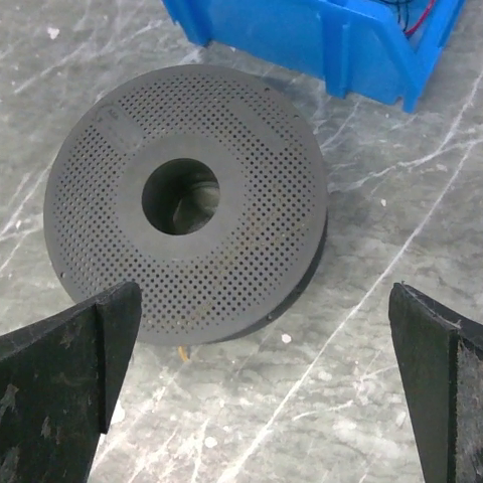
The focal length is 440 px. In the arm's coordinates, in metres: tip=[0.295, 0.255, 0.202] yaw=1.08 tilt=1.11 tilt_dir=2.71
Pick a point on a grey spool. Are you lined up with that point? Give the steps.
Grey spool: at (188, 198)
Going straight down, the gripper lands at: (303, 322)
Error right in the picture: about -0.094 m
Error up in the picture: about 0.102 m
Picture right, in the arm's axes = (cos(yaw), sin(yaw)) = (cos(1.08), sin(1.08)) = (0.471, 0.882)
Picture up, in the arm's axes = (-sin(yaw), cos(yaw)) = (-0.882, 0.471)
Move = error right * picture right + error up * picture up = -0.094 * (0.471, 0.882) + 0.102 * (-0.882, 0.471) = (-0.134, -0.035) m
New position = tip + move = (0.295, 0.255) + (-0.134, -0.035) = (0.161, 0.220) m
Length of the move = sqrt((-0.134)^2 + (-0.035)^2) = 0.138 m
Lined up (within 0.02 m)? 0.138 >= 0.02, so no
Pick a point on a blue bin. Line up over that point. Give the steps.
Blue bin: at (336, 39)
Going straight down, the gripper lands at: (303, 322)
Error right in the picture: about 0.031 m
Error up in the picture: about 0.182 m
Picture right, in the arm's axes = (cos(yaw), sin(yaw)) = (cos(1.08), sin(1.08)) = (0.471, 0.882)
Picture up, in the arm's axes = (-sin(yaw), cos(yaw)) = (-0.882, 0.471)
Move = error right * picture right + error up * picture up = 0.031 * (0.471, 0.882) + 0.182 * (-0.882, 0.471) = (-0.146, 0.113) m
New position = tip + move = (0.295, 0.255) + (-0.146, 0.113) = (0.149, 0.368) m
Length of the move = sqrt((-0.146)^2 + 0.113^2) = 0.185 m
Lined up before moving (within 0.02 m)? 0.185 >= 0.02, so no
